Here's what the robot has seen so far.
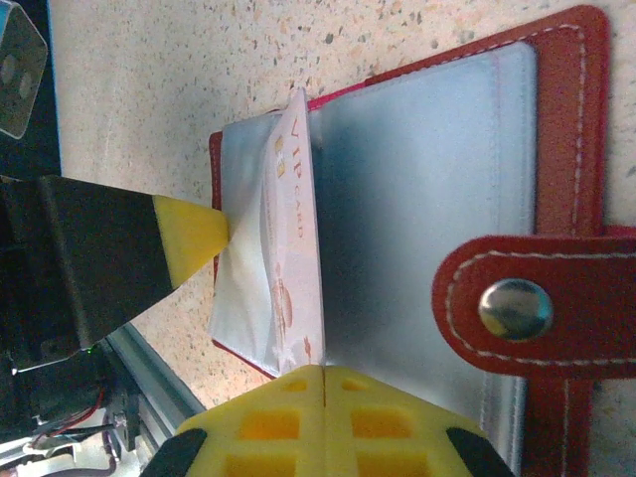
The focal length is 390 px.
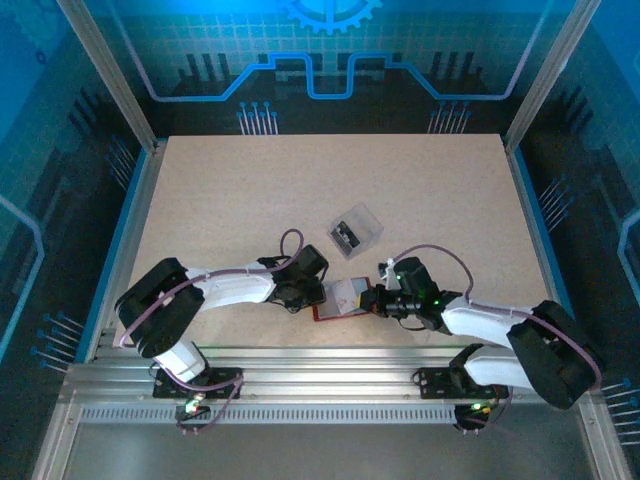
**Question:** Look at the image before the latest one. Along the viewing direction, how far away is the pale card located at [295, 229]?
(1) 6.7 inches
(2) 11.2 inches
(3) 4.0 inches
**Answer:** 3

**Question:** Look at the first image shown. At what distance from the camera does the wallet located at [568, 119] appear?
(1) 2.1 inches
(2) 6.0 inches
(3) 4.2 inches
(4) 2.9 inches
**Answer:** 4

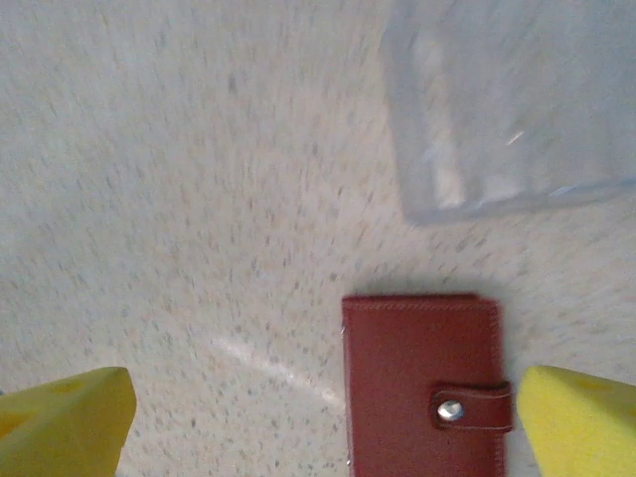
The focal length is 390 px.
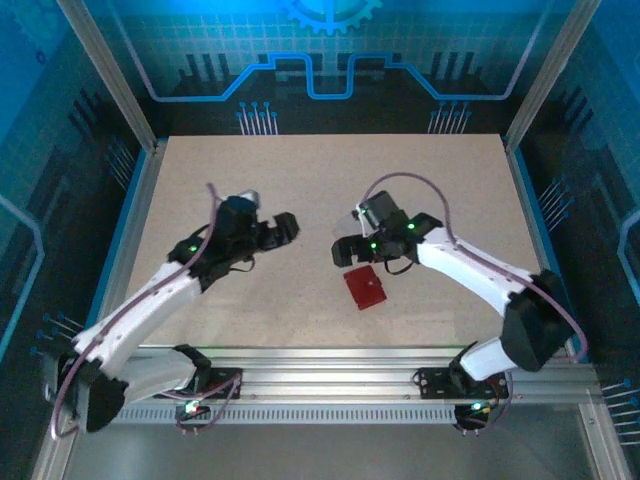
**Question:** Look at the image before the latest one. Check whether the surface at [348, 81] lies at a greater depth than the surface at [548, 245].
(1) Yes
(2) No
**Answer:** 1

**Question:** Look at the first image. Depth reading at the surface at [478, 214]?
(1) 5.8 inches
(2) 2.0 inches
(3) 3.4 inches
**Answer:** 3

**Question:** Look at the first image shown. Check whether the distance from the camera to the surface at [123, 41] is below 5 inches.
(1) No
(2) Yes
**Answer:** 1

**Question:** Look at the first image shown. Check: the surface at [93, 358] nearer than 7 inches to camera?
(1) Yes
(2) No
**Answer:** 2

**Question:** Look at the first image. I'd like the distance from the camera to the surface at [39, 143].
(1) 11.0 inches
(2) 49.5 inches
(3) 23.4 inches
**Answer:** 3

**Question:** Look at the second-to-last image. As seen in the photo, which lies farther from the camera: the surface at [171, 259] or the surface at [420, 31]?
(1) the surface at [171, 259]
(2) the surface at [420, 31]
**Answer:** 1

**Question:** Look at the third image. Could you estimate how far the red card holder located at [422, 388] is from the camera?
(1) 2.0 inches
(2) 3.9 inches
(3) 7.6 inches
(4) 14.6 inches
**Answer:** 3

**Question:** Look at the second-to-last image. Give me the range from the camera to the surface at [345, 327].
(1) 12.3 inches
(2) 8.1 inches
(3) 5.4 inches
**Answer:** 2

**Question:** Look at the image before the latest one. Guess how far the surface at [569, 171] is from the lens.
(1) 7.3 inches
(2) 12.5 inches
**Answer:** 1

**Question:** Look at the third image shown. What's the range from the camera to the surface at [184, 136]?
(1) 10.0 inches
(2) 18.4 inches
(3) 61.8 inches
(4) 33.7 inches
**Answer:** 1

